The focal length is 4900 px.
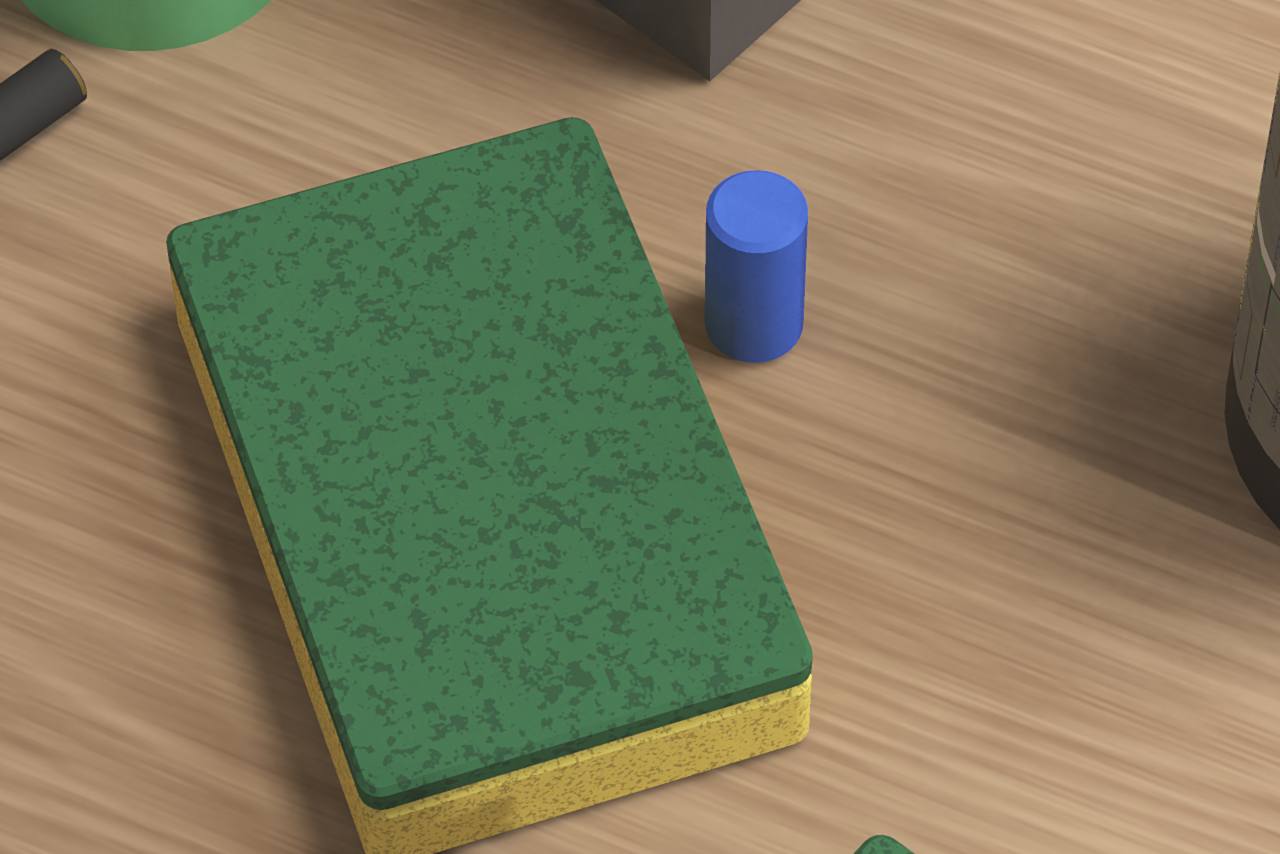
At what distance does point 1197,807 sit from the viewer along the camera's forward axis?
75.1 centimetres

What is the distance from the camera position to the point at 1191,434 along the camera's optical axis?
2.588ft

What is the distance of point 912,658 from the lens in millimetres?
766

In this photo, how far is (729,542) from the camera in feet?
2.456

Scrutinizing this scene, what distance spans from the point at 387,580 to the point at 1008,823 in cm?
10.2

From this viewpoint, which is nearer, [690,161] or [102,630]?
[102,630]

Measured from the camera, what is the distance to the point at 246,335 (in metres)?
0.770

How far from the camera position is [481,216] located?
2.567 ft

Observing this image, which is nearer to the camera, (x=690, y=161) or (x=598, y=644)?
(x=598, y=644)

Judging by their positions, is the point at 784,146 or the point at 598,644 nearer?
the point at 598,644

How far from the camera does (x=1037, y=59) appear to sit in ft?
2.725

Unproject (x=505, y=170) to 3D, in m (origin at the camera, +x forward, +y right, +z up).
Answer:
(0.788, -0.022, 0.041)

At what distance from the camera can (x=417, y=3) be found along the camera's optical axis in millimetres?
838

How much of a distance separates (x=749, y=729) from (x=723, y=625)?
0.018 m

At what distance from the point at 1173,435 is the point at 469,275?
11.6 cm

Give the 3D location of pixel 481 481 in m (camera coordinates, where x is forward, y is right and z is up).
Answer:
(0.755, -0.024, -0.008)

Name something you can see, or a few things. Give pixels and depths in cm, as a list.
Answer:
- sponge (487,490): 75.4 cm

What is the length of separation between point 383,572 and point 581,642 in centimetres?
3.3
